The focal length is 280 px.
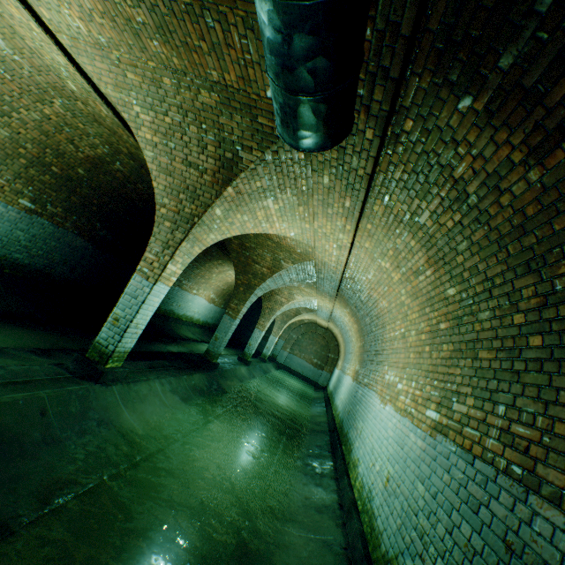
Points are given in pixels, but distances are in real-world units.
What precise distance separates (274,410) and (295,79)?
1062 cm

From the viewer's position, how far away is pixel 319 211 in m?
4.99

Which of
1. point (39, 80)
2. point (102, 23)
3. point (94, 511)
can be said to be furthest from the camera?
point (39, 80)

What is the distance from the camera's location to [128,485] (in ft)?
11.6

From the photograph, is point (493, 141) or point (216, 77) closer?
point (493, 141)

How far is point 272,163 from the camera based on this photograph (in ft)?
13.6

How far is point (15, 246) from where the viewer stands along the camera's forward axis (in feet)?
23.9

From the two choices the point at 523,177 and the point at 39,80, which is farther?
the point at 39,80

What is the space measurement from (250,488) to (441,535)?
3.40 meters

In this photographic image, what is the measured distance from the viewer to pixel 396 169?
3262 millimetres

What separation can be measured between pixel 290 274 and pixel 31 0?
25.2ft

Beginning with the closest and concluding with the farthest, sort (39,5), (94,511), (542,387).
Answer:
(542,387) → (94,511) → (39,5)

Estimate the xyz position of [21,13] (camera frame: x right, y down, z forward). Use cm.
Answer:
(-357, -368, 386)

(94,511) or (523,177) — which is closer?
(523,177)

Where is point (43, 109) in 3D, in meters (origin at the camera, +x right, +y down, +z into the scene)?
(-4.97, -3.61, 5.88)

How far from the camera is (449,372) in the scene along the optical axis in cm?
332

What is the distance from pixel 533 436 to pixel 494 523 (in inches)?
25.4

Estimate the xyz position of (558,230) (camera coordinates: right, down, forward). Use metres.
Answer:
(1.84, -0.34, 1.88)

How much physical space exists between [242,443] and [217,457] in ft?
3.99

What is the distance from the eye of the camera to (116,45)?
3715mm

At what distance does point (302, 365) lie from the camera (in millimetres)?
23641

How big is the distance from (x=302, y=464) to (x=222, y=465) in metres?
2.18

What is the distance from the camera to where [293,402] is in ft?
45.2
